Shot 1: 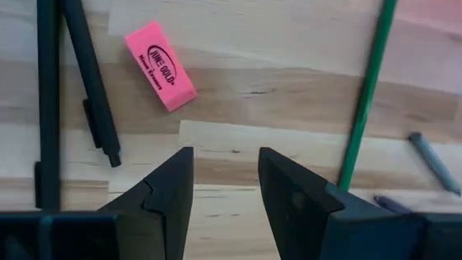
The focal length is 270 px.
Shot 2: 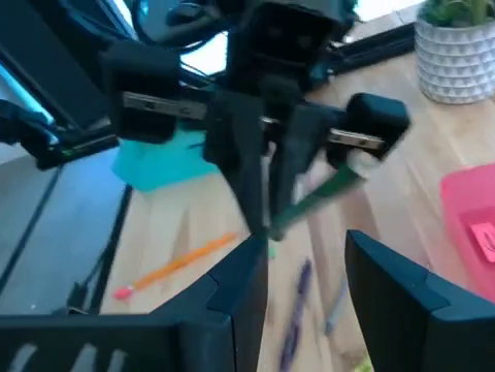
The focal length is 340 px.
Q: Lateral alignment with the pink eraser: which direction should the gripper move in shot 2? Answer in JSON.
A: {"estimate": "right"}
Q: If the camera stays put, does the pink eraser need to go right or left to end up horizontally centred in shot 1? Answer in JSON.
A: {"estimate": "right"}
